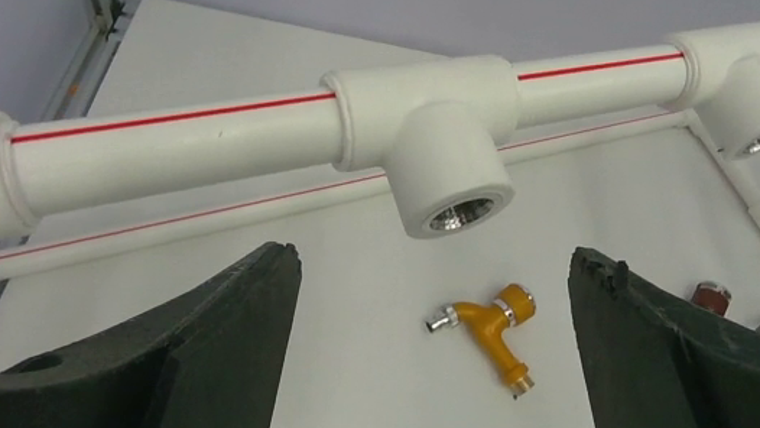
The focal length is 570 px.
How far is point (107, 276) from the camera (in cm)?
50.2
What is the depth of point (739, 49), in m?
0.238
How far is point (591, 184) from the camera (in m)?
0.707
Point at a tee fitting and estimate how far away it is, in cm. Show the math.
Position in the image: (512, 307)
Endpoints: (482, 350), (528, 292)
Apparent span = √((528 − 482)² + (350 − 292)²) = 74 px
True span ≈ 7.2 cm
Distance from the camera = focal length × true span / apparent span = 570 × 7.2 / 74 = 55.5 cm
